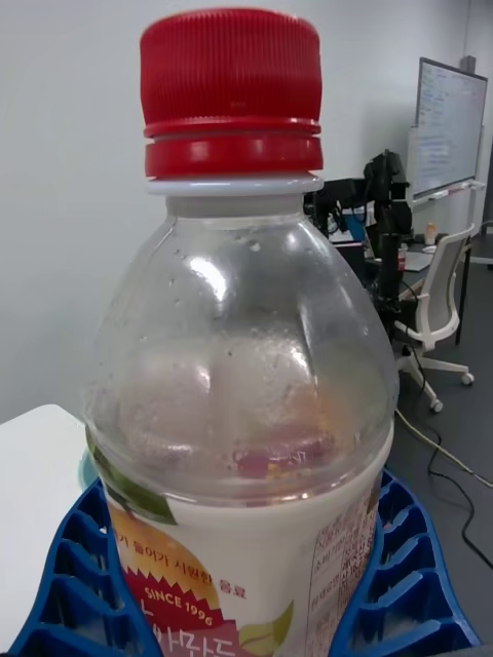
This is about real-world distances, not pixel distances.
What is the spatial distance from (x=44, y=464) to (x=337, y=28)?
2.752 meters

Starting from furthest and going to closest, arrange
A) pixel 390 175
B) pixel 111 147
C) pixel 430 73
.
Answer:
pixel 430 73
pixel 111 147
pixel 390 175

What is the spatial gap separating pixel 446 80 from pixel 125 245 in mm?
2904

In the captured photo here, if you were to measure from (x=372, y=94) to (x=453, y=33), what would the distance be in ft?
5.461

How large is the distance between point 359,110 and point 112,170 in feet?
6.469

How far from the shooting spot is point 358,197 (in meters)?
0.722

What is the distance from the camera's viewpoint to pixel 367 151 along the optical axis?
2869mm

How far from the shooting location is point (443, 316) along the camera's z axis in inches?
85.19

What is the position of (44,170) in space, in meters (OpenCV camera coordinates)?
(-0.650, -0.530, 1.314)

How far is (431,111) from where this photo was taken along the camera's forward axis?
9.597ft

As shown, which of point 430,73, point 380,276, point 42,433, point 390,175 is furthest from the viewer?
point 430,73

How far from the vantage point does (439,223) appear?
11.942 ft

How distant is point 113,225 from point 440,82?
2790 millimetres

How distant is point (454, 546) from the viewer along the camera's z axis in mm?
1390

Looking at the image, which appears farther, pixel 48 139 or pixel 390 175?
pixel 48 139

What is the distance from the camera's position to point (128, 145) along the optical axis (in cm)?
152.1

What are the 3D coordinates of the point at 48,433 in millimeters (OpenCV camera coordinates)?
(-406, 214, 841)

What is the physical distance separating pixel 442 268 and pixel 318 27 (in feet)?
4.984

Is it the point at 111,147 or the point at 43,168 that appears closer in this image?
the point at 43,168

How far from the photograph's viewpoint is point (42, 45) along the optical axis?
1.230m

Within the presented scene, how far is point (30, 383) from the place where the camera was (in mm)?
1432

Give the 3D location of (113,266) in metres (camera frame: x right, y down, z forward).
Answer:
(-0.507, -0.258, 1.587)

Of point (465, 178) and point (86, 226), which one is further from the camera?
point (465, 178)
